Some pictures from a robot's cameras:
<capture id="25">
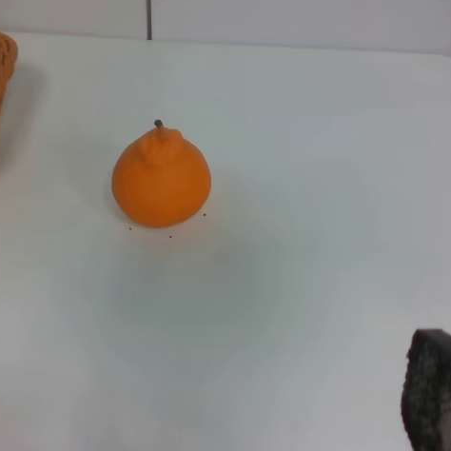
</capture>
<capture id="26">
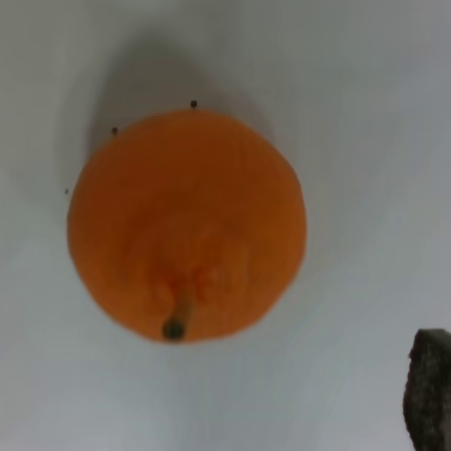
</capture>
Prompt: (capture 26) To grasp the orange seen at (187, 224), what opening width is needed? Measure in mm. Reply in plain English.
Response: The orange seen at (187, 224) has a width of 78 millimetres.

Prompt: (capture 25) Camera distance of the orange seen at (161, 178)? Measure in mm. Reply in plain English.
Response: The camera sees the orange seen at (161, 178) at a depth of 454 millimetres.

